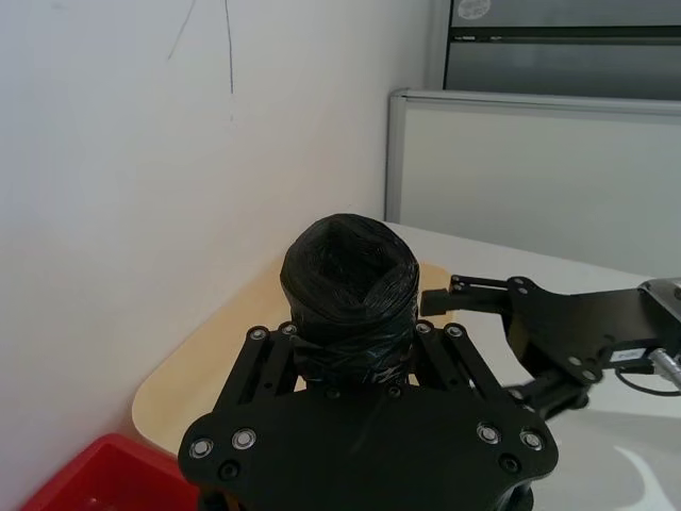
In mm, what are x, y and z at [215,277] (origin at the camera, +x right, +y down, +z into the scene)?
(-145, 24, 491)

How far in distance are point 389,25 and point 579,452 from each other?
0.73m

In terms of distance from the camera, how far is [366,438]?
0.11 meters

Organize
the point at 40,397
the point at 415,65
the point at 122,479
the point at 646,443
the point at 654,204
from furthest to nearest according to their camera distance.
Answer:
the point at 415,65, the point at 654,204, the point at 646,443, the point at 122,479, the point at 40,397

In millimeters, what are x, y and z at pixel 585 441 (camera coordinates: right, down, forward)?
(273, 204, 458)

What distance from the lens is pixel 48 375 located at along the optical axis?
1.050 feet

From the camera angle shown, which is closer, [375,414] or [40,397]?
[375,414]

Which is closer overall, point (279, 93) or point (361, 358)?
point (361, 358)

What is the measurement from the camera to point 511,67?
1.03 meters

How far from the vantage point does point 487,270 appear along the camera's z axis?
2.522 ft

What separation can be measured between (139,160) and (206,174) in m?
0.09

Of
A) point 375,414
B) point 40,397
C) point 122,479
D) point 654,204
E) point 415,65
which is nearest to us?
point 375,414

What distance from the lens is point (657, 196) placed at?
797 millimetres

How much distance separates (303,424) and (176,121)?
33.6 centimetres

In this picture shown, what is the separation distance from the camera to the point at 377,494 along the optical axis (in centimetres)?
9.5

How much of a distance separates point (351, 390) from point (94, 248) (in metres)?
0.29

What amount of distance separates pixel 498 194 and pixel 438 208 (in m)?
0.13

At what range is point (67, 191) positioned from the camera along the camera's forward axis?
0.30m

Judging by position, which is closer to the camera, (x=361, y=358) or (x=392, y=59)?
(x=361, y=358)

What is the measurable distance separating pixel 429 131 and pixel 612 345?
739mm

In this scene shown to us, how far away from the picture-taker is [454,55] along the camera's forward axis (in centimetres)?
107.0

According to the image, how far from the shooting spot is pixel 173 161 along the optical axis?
38.4 cm

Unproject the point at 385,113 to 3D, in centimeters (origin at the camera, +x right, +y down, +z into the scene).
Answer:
(9.8, -30.3, 88.3)
